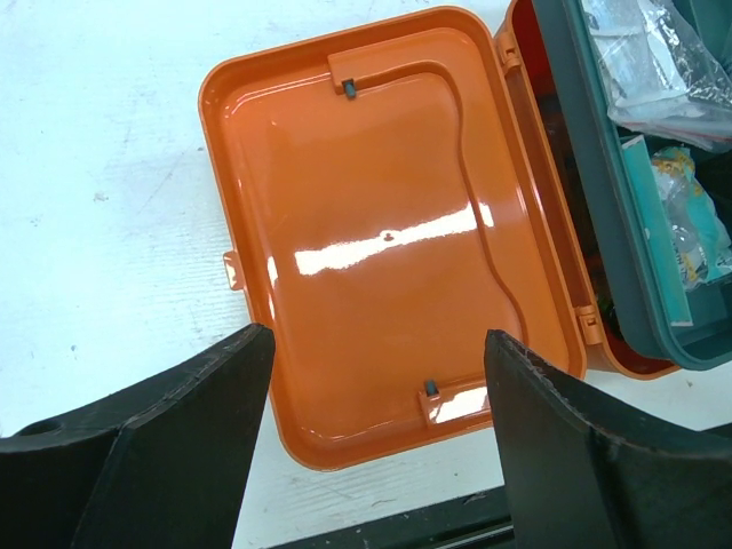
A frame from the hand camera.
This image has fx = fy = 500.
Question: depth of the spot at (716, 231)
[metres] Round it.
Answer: 0.23 metres

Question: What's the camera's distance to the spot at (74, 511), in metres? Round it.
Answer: 0.06 metres

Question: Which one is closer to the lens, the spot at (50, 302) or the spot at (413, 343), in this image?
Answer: The spot at (413, 343)

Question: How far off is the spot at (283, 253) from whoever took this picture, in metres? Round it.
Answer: 0.27 metres

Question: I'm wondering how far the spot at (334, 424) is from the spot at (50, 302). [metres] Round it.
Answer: 0.20 metres

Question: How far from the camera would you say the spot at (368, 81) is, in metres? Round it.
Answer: 0.28 metres

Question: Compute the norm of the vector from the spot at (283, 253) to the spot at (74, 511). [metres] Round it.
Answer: 0.21 metres

